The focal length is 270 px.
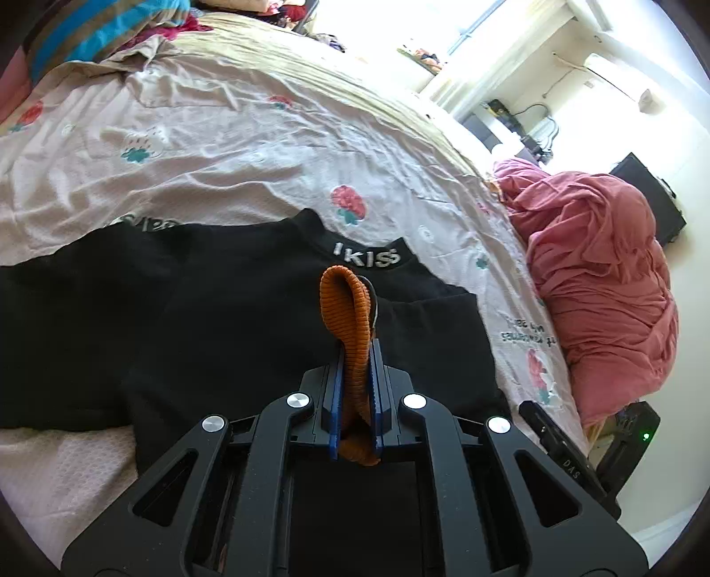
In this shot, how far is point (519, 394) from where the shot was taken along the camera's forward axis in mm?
349

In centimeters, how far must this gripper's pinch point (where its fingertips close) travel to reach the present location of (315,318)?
11.0

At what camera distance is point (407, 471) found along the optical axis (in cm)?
18.8

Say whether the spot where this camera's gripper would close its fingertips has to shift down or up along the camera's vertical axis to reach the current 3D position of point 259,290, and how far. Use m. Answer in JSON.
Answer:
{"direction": "up", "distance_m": 0.029}

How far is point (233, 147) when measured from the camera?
29.5 centimetres

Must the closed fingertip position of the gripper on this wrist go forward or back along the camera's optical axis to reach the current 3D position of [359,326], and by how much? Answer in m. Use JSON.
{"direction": "back", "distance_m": 0.021}

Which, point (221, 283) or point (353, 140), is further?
point (353, 140)

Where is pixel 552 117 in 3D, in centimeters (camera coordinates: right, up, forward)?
(215.3, 180.1, 197.7)

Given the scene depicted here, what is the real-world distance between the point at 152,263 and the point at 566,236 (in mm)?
797

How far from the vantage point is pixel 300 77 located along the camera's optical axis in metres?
0.564

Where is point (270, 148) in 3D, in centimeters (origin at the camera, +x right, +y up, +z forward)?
(-11.4, 18.2, 32.5)

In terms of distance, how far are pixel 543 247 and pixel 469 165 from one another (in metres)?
0.477

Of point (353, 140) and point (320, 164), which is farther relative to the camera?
point (353, 140)

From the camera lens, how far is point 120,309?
136mm

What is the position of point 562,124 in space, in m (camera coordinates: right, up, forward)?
(2.172, 1.650, 1.860)

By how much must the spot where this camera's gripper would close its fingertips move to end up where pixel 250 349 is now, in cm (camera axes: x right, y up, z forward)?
(-7.7, -1.4, 5.7)

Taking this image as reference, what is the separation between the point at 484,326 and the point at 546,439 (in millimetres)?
202

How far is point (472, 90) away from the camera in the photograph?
83.99 inches

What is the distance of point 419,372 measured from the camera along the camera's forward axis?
0.268m

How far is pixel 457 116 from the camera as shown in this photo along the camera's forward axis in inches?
96.19

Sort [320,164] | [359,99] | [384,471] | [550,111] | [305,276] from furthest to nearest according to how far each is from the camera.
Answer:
[550,111] → [359,99] → [320,164] → [305,276] → [384,471]

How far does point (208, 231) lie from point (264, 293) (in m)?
0.076

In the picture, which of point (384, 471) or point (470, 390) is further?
point (470, 390)

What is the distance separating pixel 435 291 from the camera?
348 mm

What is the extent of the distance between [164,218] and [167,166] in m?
0.074

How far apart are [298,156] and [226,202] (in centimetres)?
15.5

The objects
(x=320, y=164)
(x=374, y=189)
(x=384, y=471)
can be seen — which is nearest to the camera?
(x=384, y=471)
